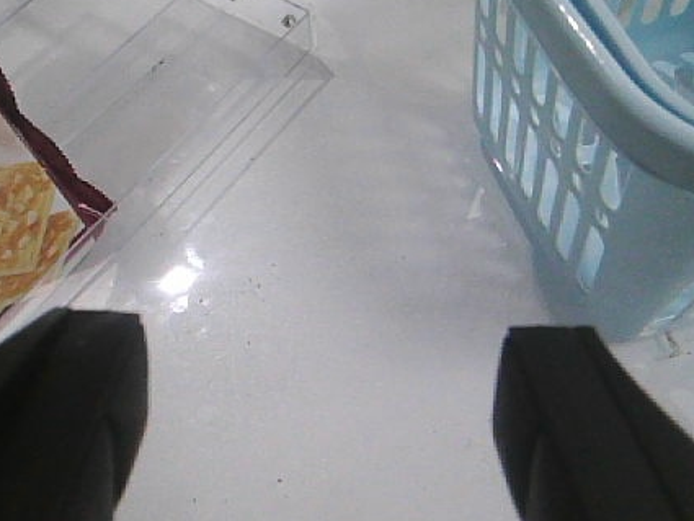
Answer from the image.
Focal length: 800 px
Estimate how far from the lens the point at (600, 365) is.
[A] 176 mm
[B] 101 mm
B

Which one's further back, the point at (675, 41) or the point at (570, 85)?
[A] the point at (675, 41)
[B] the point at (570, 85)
A

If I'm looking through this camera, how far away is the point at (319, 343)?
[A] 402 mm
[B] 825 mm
A

